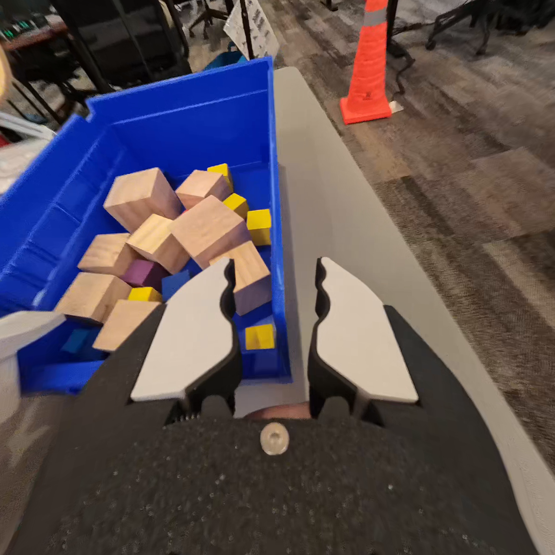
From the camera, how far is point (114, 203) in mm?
233

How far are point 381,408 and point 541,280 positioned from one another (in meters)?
1.192

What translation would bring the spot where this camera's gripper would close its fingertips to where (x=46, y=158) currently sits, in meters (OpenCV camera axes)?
(-0.206, -0.097, 0.066)

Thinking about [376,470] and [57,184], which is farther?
[57,184]

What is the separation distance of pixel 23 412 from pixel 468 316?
1071 millimetres

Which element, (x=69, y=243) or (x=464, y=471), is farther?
(x=69, y=243)

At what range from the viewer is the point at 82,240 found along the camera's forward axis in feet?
0.738

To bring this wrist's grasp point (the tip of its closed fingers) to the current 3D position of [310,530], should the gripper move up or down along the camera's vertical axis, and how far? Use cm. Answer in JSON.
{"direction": "down", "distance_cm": 5.1}

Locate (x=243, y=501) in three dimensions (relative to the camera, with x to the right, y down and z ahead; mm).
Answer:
(-6, 39, 41)

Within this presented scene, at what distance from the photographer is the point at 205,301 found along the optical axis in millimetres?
92

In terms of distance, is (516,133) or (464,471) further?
(516,133)

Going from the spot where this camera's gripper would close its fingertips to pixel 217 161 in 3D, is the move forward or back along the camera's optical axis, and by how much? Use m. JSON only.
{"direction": "forward", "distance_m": 0.167}

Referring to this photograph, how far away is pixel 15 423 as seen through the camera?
0.617 ft

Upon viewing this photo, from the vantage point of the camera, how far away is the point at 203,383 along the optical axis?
0.209ft

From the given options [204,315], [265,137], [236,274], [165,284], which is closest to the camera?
[204,315]

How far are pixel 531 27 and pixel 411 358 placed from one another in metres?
3.212

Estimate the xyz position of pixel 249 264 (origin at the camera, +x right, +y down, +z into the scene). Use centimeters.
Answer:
(-2.2, -1.0, 18.0)

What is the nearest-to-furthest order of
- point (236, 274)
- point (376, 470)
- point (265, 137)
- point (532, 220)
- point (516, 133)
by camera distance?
point (376, 470), point (236, 274), point (265, 137), point (532, 220), point (516, 133)

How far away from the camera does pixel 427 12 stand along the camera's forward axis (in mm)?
2331

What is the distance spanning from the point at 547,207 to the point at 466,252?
42.0 centimetres

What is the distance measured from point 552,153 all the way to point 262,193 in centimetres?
165.1

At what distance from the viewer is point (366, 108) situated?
149.8 cm

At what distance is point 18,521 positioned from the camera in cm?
15.3

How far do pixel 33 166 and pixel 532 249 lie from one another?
54.13 inches

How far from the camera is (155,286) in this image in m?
0.223

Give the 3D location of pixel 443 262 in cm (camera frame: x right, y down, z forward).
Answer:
(66.5, -6.2, 93.1)

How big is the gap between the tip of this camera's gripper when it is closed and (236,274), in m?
0.046
